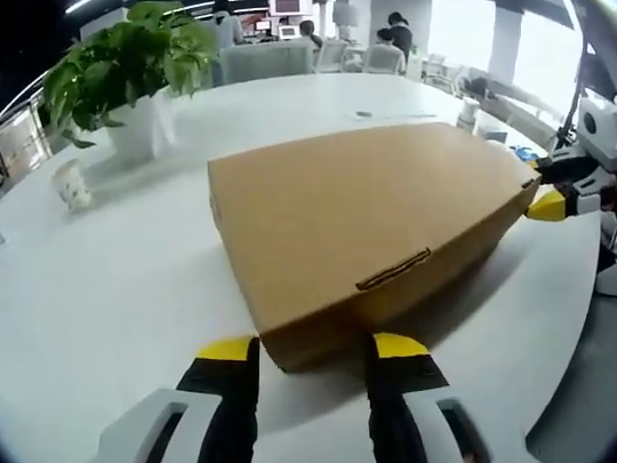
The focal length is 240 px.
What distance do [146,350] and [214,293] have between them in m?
0.09

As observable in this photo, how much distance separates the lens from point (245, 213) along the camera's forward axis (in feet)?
0.42

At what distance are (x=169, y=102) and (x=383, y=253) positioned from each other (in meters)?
0.50

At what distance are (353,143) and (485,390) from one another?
0.24 metres

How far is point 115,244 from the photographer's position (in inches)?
9.31

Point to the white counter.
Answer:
[102,297]

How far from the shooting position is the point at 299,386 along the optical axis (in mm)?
148

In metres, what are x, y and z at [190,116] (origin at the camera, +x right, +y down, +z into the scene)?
(-0.325, -0.317, 0.554)

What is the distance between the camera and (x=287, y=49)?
0.88 m

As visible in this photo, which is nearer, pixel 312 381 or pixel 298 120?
pixel 312 381

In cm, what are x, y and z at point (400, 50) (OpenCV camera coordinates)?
(111.1, -216.3, 215.1)

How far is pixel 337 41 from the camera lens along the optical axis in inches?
83.00

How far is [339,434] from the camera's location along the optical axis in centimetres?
12.1

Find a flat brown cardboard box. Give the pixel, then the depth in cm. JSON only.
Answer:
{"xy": [359, 223], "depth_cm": 12.0}

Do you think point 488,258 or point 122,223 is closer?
point 488,258

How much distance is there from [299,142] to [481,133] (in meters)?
0.42

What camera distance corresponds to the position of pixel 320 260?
0.10m

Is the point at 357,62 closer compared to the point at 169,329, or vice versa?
the point at 169,329

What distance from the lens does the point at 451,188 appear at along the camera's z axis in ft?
0.47
